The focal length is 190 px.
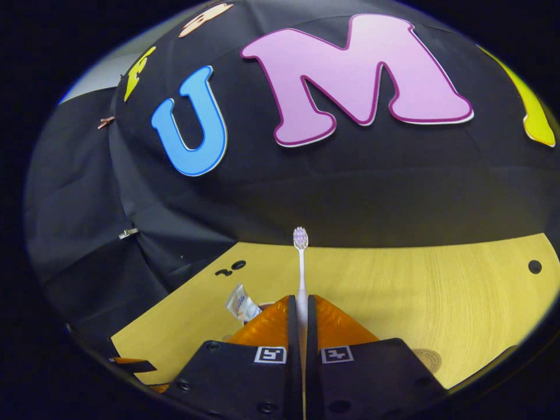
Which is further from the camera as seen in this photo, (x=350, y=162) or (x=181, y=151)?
(x=181, y=151)

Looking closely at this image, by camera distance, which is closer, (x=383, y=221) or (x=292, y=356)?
(x=292, y=356)

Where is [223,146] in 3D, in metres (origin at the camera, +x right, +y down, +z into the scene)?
(-0.130, -0.163, 0.393)

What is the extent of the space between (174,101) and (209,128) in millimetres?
174

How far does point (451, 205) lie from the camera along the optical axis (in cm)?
25.6

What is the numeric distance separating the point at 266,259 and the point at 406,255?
0.372 metres

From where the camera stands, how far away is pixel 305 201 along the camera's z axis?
16.25 inches

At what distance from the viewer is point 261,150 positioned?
1.210 ft

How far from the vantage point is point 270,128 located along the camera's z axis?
32.9cm

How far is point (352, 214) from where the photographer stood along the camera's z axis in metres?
0.383

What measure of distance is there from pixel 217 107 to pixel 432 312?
2.029 feet

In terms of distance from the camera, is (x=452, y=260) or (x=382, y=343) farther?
(x=452, y=260)

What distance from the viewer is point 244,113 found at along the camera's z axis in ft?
1.079

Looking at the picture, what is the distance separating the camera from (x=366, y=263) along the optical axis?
0.390 meters

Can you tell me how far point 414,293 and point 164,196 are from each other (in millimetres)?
816

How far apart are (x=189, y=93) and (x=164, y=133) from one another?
0.167m

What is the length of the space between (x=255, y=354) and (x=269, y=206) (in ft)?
1.367

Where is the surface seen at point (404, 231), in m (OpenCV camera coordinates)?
(0.277, 0.054, 0.351)

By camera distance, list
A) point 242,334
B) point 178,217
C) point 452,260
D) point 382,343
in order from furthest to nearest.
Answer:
1. point 178,217
2. point 452,260
3. point 242,334
4. point 382,343

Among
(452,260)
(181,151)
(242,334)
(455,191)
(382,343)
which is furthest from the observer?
(181,151)

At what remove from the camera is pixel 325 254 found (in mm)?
461

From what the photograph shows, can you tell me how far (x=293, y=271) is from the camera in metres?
0.443

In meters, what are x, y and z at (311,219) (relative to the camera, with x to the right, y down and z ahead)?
(0.076, 0.026, 0.442)
